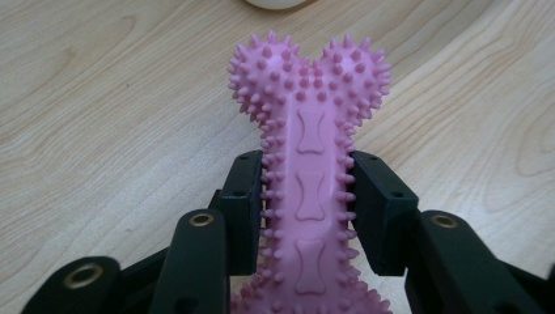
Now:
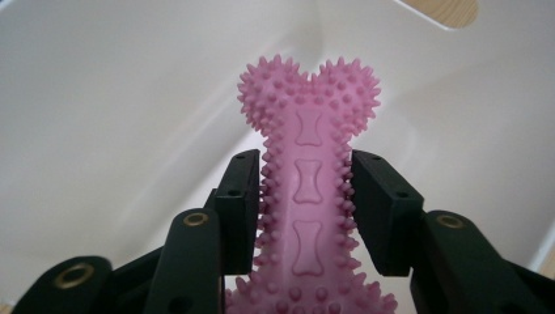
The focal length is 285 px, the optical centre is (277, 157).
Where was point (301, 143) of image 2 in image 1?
moved
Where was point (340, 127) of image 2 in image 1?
moved
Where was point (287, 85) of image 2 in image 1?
moved
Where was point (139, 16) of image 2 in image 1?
out of view
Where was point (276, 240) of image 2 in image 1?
moved
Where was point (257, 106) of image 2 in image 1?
moved
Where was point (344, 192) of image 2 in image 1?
moved
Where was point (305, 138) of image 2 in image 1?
moved
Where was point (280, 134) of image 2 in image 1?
moved
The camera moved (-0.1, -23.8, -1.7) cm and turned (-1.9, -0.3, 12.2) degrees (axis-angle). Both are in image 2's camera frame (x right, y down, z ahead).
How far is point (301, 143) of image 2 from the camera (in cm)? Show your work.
In image 1: it moved, so can't triangulate
Depth ≈ 9.1 cm
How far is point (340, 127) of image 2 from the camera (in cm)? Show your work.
In image 1: it moved, so can't triangulate
Depth ≈ 9.5 cm
